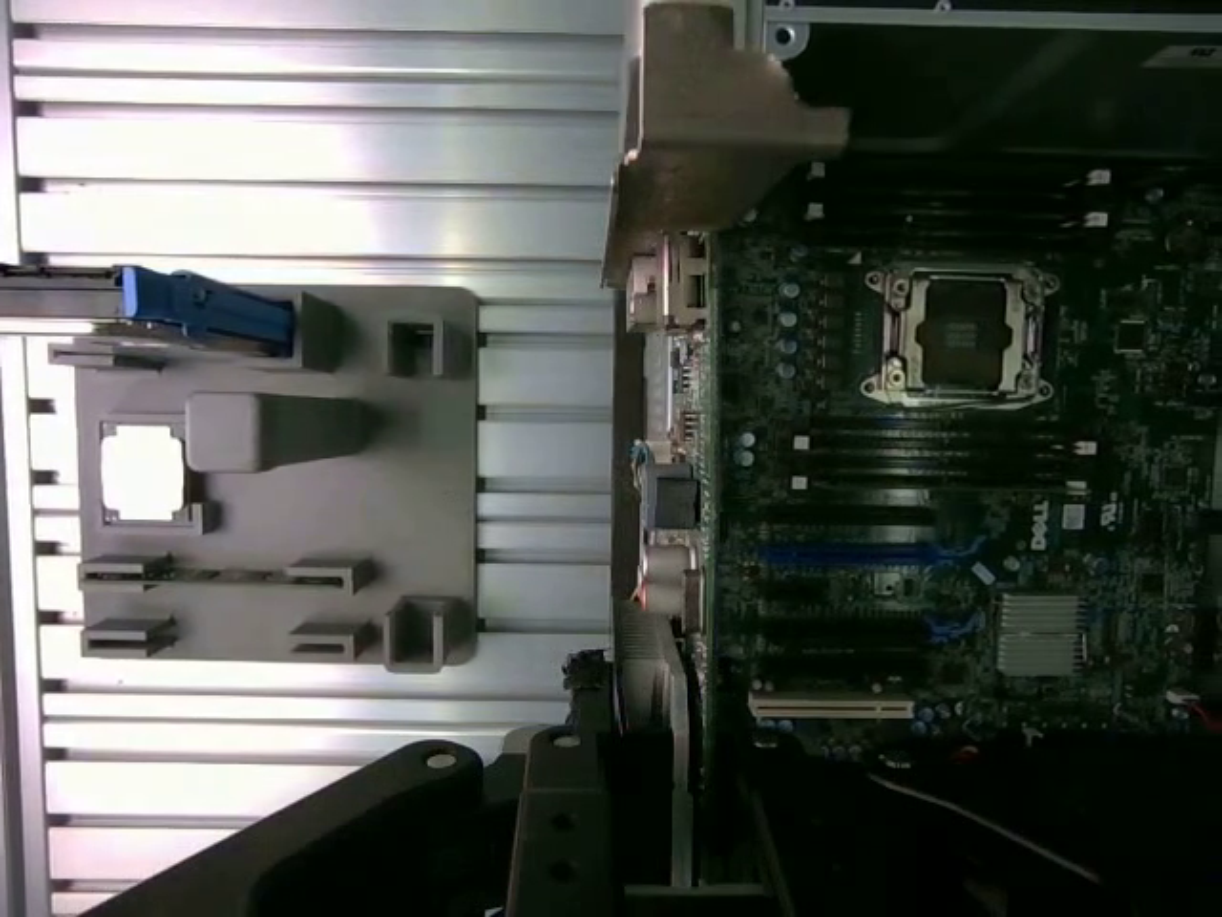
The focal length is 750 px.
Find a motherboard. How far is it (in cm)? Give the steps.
Position in the image: (948, 377)
Opposite edges: (948, 161), (948, 740)
Apparent span = 740 - 161 = 579 px
Actual span ≈ 30.6 cm
Depth = focal length * actual span / apparent span = 750 * 30.6 / 579 = 39.6 cm
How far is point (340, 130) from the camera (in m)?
0.399
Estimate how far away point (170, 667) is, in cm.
42.5
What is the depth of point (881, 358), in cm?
39.0
